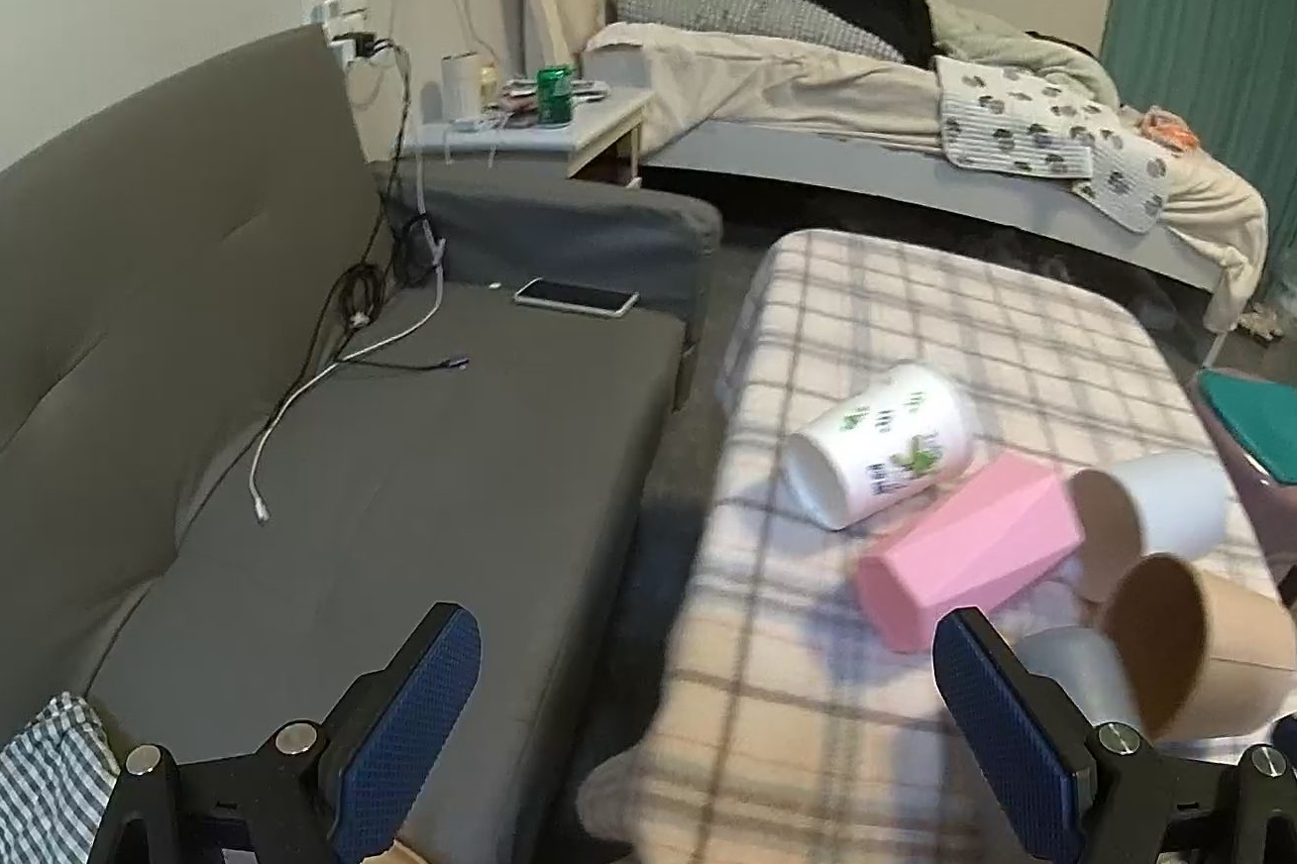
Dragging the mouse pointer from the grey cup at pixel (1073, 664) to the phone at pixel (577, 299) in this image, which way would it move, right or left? Left.
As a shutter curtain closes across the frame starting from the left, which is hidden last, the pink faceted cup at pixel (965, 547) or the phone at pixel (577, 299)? The pink faceted cup.
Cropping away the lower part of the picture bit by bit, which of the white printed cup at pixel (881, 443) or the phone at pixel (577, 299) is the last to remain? The phone.
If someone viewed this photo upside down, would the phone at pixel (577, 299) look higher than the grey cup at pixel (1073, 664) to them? No.
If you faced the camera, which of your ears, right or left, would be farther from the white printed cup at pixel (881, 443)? Right.
